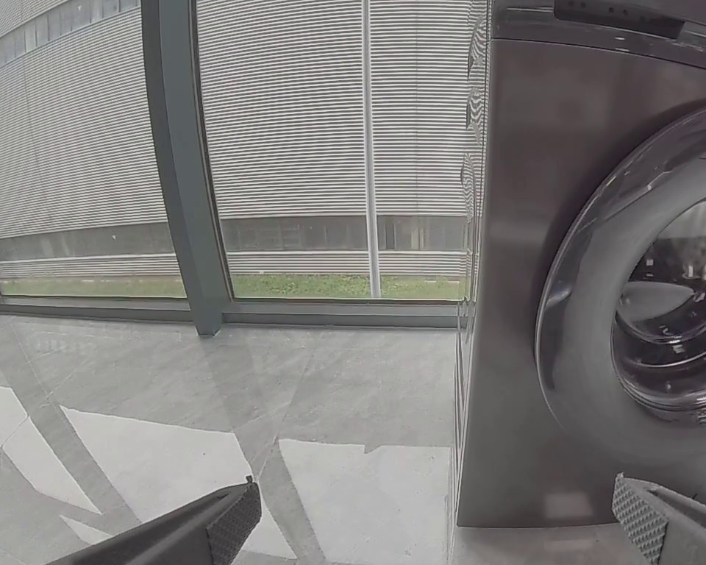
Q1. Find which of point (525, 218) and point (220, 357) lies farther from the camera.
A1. point (220, 357)

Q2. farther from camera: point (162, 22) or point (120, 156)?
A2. point (120, 156)

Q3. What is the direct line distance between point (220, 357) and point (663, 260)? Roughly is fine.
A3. 1137 mm

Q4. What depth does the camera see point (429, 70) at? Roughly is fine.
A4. 936 mm

